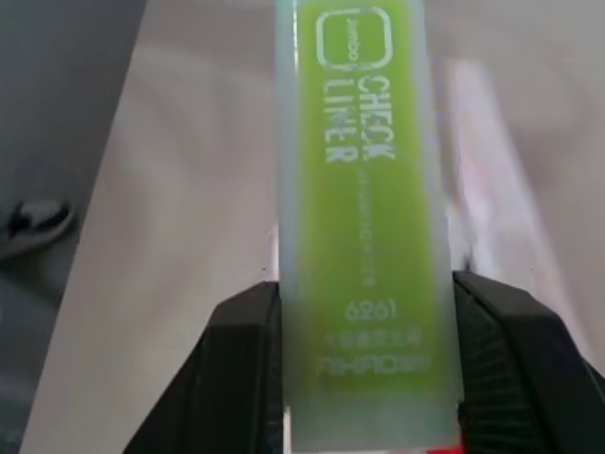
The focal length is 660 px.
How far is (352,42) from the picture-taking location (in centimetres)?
9.8

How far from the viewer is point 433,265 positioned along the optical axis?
3.50 inches

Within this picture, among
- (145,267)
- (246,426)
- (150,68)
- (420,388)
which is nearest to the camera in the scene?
(246,426)

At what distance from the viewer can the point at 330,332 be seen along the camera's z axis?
8.8 cm

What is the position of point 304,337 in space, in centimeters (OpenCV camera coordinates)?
(0.0, 1.5, 8.8)

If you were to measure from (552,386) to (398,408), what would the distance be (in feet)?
0.080

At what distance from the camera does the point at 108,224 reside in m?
0.312

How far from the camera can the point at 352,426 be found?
0.085m

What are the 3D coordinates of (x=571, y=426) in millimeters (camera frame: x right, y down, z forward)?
(26, 19, 62)

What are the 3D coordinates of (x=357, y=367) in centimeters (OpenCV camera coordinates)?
(0.7, 1.9, 8.6)

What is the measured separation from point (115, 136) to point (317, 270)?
0.286m

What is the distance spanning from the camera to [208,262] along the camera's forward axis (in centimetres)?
29.6

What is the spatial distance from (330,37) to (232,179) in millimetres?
234

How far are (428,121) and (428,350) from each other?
0.109ft

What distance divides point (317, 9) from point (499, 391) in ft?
0.203

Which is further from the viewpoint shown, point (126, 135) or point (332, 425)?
point (126, 135)

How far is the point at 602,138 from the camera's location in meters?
0.340

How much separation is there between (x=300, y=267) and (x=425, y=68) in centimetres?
3.5

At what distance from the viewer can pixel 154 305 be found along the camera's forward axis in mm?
282

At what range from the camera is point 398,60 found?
3.80 inches

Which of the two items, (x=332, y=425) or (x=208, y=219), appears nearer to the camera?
(x=332, y=425)

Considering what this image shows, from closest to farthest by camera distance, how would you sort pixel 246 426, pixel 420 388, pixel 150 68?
pixel 246 426
pixel 420 388
pixel 150 68

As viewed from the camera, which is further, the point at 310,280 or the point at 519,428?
the point at 310,280
